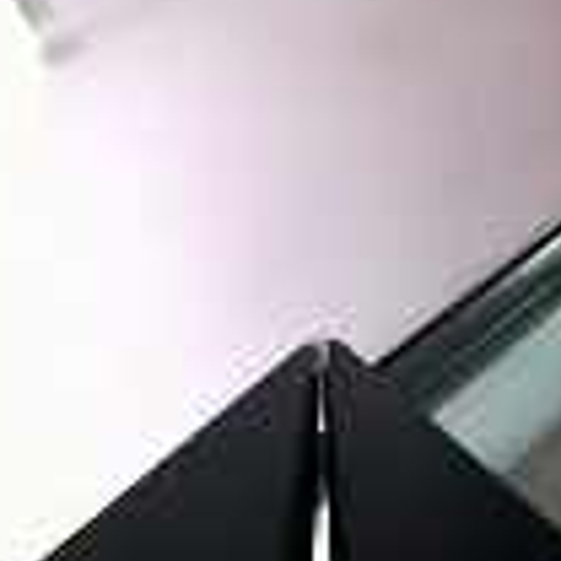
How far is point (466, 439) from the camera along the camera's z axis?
544 mm

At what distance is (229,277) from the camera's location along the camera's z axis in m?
0.502

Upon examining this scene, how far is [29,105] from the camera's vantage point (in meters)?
0.475

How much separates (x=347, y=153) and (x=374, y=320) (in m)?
0.073

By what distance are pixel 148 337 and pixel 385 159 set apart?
5.89 inches

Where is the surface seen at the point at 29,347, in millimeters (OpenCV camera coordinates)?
(-86, 23, 449)

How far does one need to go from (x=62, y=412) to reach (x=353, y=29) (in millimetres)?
228

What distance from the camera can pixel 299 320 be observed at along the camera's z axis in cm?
51.4

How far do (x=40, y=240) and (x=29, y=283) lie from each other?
17 mm

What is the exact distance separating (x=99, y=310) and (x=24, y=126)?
0.072 metres

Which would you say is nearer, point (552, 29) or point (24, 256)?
point (24, 256)

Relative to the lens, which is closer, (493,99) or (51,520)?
(51,520)

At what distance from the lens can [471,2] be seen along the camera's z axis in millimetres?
623

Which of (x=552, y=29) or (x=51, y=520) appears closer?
(x=51, y=520)

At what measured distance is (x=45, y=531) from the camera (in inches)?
17.22

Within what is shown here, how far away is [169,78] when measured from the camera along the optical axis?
512 millimetres

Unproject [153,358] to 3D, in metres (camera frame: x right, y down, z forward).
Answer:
(-0.046, 0.028, 0.474)

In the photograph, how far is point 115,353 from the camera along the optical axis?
0.467 meters

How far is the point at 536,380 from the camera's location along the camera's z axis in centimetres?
57.4

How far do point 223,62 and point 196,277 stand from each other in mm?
96

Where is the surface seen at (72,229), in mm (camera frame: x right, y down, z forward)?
(-75, -19, 471)
